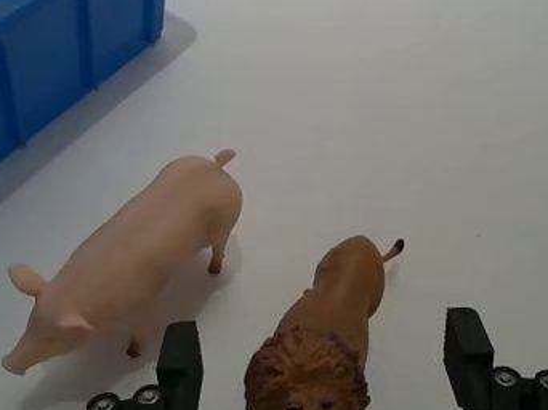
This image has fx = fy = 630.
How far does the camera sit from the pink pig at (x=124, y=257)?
19.2 centimetres
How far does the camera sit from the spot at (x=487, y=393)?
15.1 centimetres
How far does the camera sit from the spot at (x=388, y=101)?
33.8 centimetres
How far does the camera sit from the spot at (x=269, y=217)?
27.3 centimetres
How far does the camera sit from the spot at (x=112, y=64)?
30.8 centimetres
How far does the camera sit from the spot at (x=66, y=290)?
18.3 centimetres
